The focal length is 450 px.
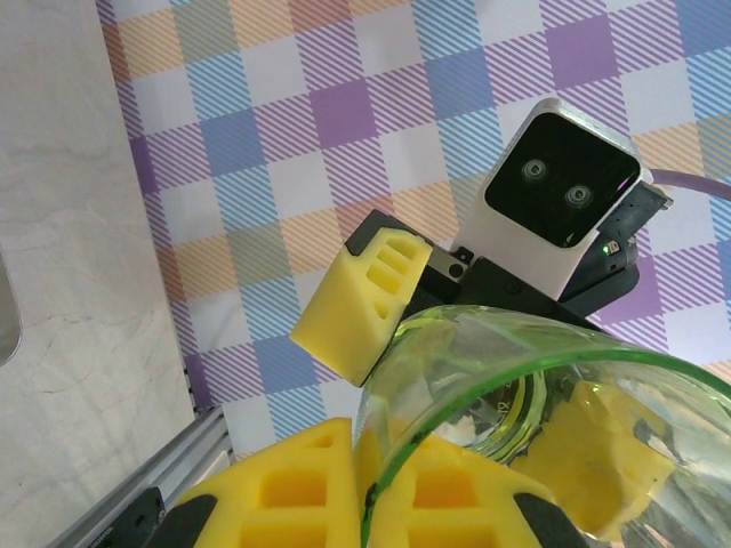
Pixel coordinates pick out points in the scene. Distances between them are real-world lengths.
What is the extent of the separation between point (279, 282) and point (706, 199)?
2.102 feet

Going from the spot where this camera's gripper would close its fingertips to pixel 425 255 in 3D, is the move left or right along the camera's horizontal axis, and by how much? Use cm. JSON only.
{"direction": "right", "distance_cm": 2.2}

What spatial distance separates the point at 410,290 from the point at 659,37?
0.724 meters

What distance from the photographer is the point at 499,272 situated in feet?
0.592

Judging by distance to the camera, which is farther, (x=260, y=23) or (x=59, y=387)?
(x=260, y=23)

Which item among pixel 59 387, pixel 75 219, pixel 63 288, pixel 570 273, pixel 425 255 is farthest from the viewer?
pixel 75 219

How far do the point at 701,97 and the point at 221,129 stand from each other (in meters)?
0.699

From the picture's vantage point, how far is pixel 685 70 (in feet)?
2.051

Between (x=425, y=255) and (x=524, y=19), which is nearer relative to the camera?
(x=425, y=255)

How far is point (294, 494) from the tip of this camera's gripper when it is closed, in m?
0.024

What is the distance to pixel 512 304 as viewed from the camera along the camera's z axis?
17.9cm

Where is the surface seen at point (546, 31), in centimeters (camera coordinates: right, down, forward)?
(26.9, -35.1, 63.7)

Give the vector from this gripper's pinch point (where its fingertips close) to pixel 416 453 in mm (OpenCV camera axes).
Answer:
(9, -6, -20)

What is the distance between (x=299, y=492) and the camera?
0.071 meters

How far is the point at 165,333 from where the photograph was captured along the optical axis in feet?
1.972

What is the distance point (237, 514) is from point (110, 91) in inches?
26.85

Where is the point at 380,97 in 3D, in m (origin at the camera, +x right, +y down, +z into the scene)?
(0.033, -0.265, 0.667)

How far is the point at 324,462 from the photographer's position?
0.233 ft

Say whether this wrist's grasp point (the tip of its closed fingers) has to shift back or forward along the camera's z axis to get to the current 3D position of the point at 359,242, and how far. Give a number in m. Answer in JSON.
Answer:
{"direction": "forward", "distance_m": 0.050}

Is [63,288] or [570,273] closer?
[570,273]

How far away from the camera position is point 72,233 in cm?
46.6

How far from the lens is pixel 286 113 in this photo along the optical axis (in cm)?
67.9

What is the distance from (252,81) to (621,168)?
63.4 cm

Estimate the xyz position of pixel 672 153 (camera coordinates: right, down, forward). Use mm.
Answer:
(448, -175, 635)

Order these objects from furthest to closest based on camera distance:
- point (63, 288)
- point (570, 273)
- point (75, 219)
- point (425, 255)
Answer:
point (75, 219) > point (63, 288) > point (570, 273) > point (425, 255)

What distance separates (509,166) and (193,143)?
62.7cm

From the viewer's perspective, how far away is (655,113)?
0.632 metres
